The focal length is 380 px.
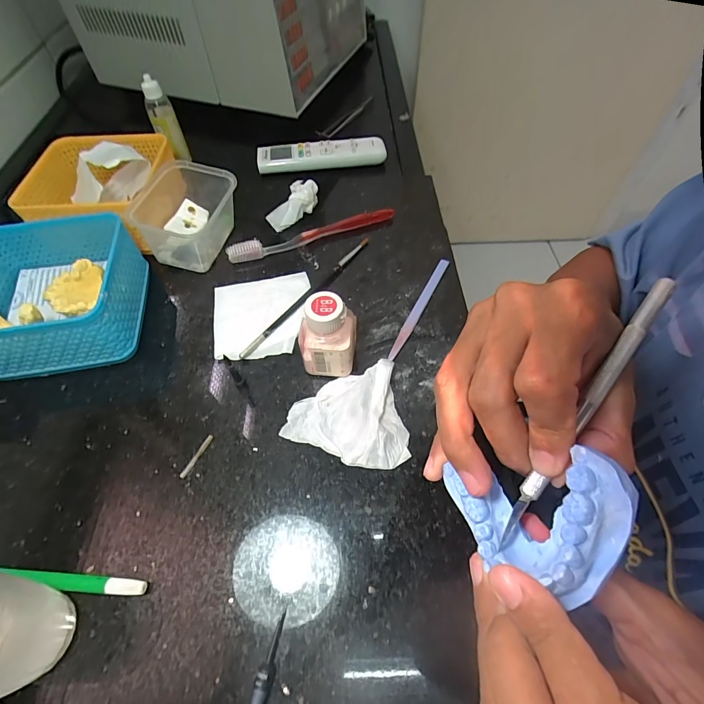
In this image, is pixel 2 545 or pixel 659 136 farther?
pixel 659 136

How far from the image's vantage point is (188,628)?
9.11 inches

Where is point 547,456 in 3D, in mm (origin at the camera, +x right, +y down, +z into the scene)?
(78, 41, 151)

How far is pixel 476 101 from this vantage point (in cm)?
122.8

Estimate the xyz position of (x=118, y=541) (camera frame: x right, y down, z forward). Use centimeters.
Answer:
(-15.8, 12.9, 25.9)

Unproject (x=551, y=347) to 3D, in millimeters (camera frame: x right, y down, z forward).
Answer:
(74, -2, 141)

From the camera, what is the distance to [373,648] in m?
0.22

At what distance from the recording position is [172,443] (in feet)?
0.97

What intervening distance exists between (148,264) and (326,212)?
0.20 metres

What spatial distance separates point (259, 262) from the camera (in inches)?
16.16

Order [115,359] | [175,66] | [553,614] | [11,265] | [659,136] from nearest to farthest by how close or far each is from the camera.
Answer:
[553,614], [115,359], [11,265], [175,66], [659,136]

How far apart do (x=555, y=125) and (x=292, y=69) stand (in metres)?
1.34

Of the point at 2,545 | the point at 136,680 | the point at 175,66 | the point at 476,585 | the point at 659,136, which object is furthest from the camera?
the point at 659,136

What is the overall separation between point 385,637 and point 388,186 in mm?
466

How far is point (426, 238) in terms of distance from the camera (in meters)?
0.42

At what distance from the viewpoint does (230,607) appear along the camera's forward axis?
23.7 cm

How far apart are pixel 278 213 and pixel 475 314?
30.7cm

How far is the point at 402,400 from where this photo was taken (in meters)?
0.31

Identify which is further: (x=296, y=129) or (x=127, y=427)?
(x=296, y=129)

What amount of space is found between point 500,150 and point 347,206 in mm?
1215

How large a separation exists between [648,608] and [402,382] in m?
0.20

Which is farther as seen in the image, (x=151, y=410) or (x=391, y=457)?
(x=151, y=410)

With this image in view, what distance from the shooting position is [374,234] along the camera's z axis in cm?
42.3
